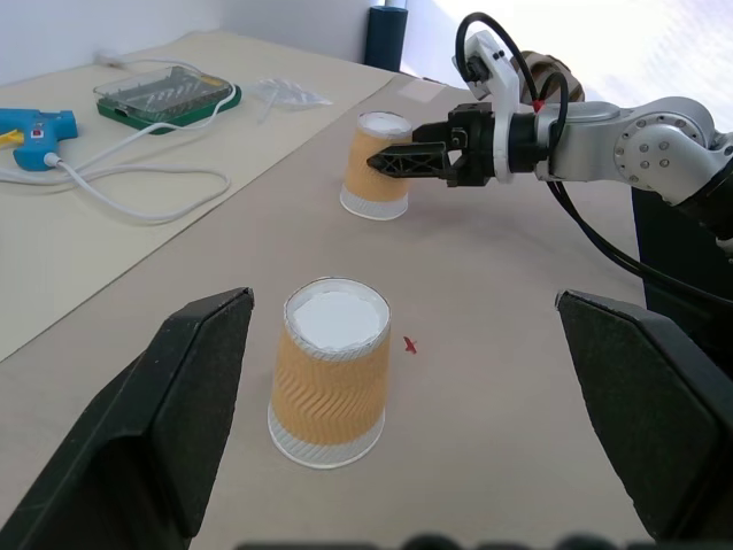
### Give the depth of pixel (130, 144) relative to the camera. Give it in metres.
I'd estimate 0.517m.

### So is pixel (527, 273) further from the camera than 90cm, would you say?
no

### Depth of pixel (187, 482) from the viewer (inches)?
Close to 2.7in.

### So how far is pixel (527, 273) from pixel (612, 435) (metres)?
Close to 0.344m.

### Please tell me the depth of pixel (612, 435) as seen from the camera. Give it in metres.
Estimated at 0.081m.

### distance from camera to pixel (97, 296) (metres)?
Roughly 0.334m from the viewpoint.

